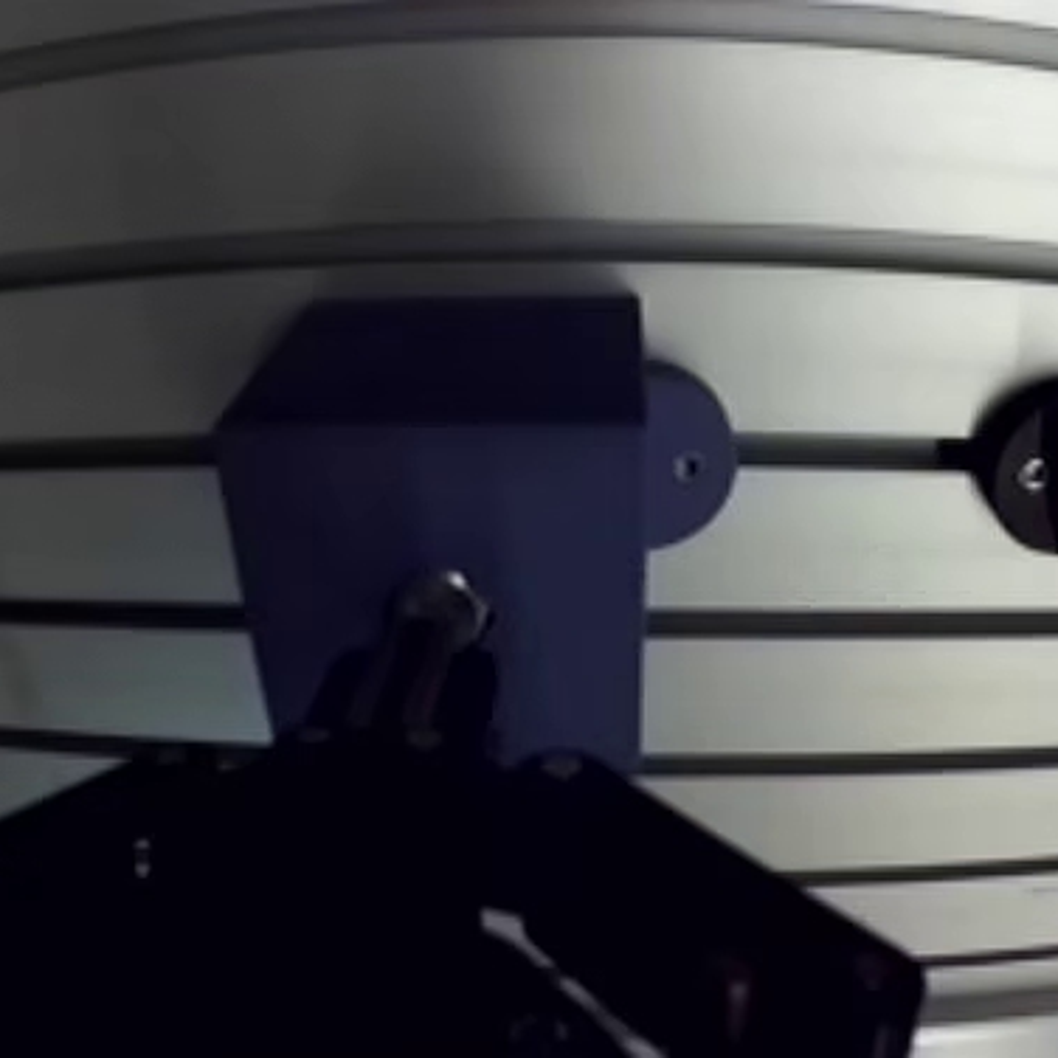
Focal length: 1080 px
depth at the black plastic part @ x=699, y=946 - 10.2 cm
